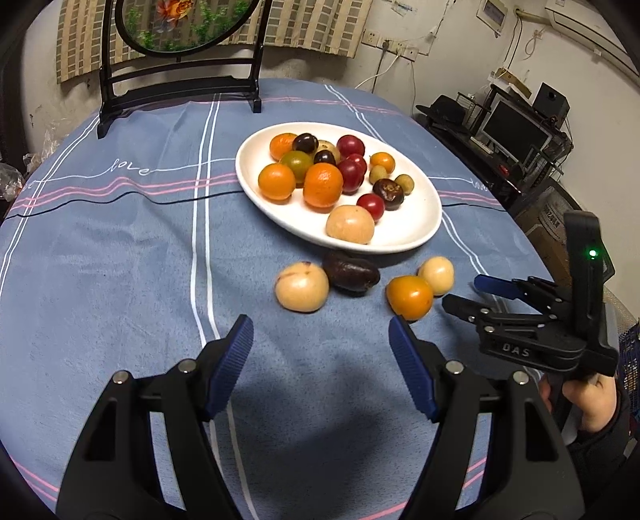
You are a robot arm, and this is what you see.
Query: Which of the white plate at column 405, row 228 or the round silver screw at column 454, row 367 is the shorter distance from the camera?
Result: the round silver screw
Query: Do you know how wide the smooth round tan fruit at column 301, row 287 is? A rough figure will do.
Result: 4 cm
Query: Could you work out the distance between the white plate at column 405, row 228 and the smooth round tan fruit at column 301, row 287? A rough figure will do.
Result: 16 cm
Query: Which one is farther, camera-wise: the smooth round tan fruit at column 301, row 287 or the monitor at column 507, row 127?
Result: the monitor
